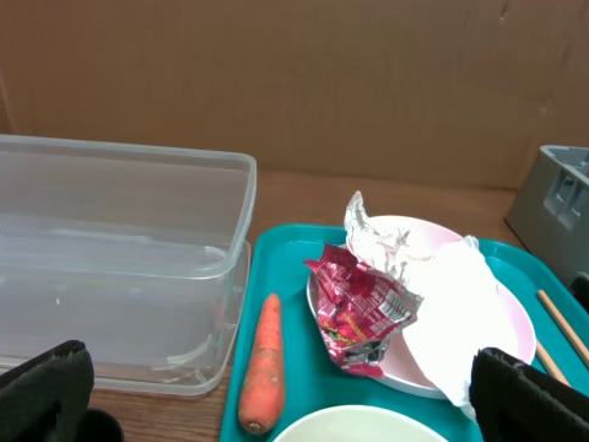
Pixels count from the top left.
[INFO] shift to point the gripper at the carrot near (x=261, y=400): Left: 0.5 inches and down: 5.1 inches
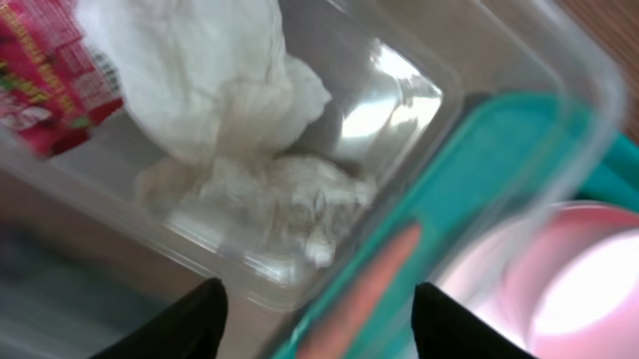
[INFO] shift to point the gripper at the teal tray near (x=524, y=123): Right: 5.1 inches and up: 0.6 inches
